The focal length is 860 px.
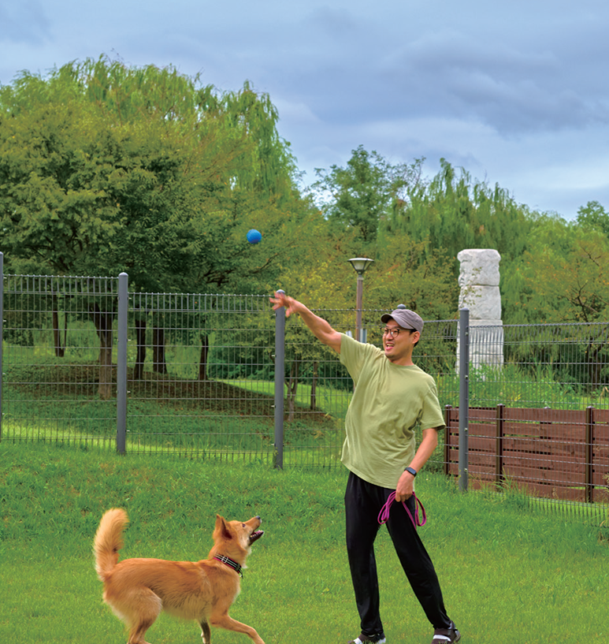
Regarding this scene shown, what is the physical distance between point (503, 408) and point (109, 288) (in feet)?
37.5

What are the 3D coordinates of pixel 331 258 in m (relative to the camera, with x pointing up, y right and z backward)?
(2.13, 0.90, -28.80)

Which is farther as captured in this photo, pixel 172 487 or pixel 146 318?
pixel 146 318

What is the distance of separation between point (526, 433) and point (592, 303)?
19.9 m

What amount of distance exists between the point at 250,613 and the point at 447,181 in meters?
28.9

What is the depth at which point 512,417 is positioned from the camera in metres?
11.0

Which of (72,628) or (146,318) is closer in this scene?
(72,628)

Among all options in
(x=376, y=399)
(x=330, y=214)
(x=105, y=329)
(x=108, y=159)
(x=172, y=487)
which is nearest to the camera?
(x=376, y=399)

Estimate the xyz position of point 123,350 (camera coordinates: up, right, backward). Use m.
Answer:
(-0.37, -2.39, -11.45)

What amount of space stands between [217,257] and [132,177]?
10.0ft

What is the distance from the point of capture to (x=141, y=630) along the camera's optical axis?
538 centimetres

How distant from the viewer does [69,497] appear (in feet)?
32.0

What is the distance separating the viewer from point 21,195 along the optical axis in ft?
69.3

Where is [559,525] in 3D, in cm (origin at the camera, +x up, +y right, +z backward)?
(-227, 285, -955)

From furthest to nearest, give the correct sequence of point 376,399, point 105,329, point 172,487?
1. point 105,329
2. point 172,487
3. point 376,399

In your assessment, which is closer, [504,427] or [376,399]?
[376,399]

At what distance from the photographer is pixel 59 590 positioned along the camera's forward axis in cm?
735

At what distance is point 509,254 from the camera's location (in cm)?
3345

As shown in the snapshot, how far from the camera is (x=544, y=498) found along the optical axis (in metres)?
10.4

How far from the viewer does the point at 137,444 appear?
38.7 ft

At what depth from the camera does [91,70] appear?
30.5 metres

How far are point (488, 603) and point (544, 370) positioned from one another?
13.9 feet

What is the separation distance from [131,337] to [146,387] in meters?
0.82
